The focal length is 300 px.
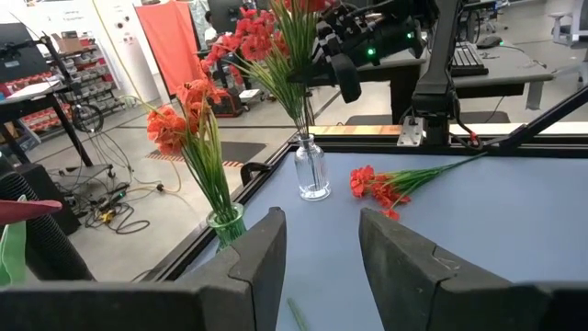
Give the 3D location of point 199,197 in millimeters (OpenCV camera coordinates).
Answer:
(-781, 233, 2399)

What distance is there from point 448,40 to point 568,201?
344 mm

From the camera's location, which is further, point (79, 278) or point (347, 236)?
point (79, 278)

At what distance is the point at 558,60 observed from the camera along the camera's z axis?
303.5cm

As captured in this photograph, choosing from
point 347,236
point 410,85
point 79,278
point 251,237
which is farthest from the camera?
point 79,278

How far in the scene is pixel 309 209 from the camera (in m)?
0.579

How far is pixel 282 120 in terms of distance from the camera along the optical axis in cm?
361.2

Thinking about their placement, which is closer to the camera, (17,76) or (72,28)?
(17,76)

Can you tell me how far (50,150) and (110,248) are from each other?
7.855 ft

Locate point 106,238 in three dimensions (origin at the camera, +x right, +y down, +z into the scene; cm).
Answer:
(-138.2, 50.9, 213.9)

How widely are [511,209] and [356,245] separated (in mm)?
257

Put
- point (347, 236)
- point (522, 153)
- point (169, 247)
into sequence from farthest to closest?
1. point (169, 247)
2. point (522, 153)
3. point (347, 236)

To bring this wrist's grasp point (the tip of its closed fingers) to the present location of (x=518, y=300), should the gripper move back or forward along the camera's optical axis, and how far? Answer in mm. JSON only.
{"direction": "back", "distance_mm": 70}

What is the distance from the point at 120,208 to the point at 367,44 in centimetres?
264.2

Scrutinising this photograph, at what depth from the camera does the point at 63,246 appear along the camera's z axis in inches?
43.38

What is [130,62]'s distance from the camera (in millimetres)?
4750

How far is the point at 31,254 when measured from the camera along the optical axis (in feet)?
3.378

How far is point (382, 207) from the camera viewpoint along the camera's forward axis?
1.771ft

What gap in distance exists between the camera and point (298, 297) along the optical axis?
0.407 meters

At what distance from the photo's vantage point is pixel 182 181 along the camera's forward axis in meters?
2.706

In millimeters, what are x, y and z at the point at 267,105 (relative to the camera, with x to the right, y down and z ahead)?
(-415, -907, 4290)

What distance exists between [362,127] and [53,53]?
306.4cm

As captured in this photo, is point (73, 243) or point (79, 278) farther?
point (73, 243)

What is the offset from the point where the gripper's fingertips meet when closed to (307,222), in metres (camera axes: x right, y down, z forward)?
(0.009, 0.079, 0.437)

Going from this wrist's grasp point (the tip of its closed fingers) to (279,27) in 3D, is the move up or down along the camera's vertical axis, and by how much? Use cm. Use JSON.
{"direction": "up", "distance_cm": 23.3}

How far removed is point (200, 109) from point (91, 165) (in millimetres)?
3481

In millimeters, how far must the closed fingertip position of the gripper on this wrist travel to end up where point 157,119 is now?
280
